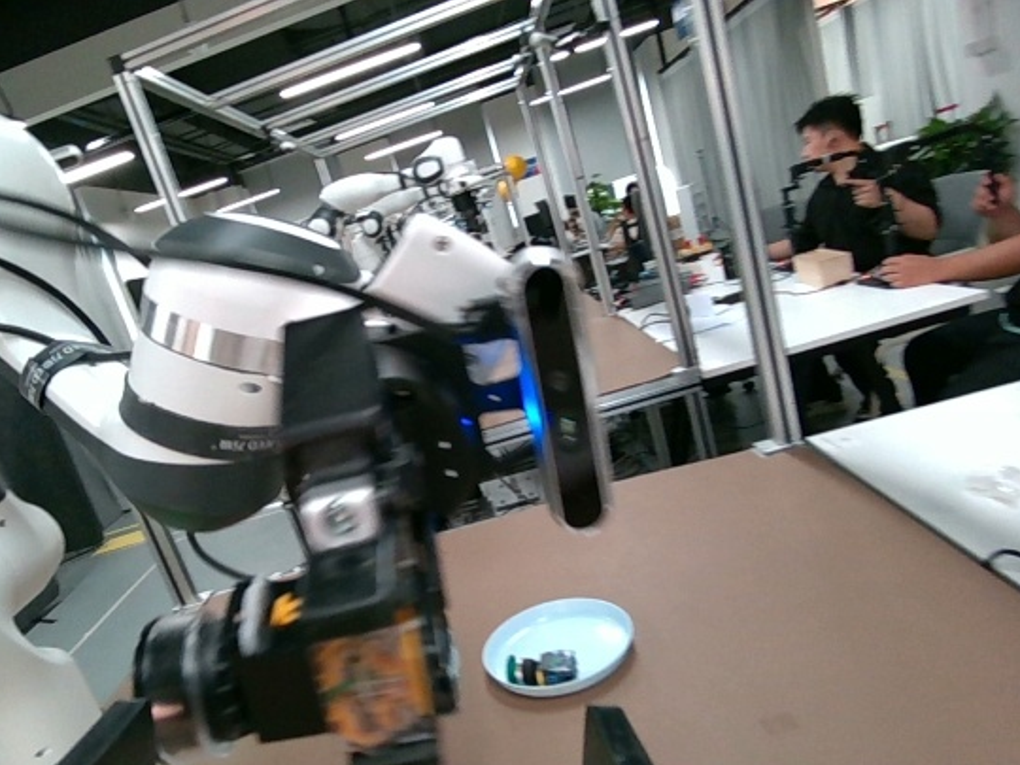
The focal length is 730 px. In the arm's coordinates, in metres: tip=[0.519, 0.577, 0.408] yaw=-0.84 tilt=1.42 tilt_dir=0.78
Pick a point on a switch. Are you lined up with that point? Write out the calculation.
Switch: at (369, 680)
Where the gripper would land if it went straight down: below the image
Error right in the image ≈ -0.011 m
Error up in the image ≈ 0.052 m
Image right, in the arm's axes = (cos(yaw), sin(yaw)) = (cos(-0.84), sin(-0.84)) = (0.667, -0.745)
Image up, in the arm's axes = (-sin(yaw), cos(yaw)) = (0.745, 0.667)
Move = error right × image right + error up × image up = -0.011 × (0.667, -0.745) + 0.052 × (0.745, 0.667) = (0.031, 0.043) m
Target = tip + move = (0.519, 0.577) + (0.031, 0.043) = (0.550, 0.620) m
Distance to move = √(0.031² + 0.043²) = 0.053 m
Lined up (within 0.02 m)? 0.053 ≥ 0.02, so no
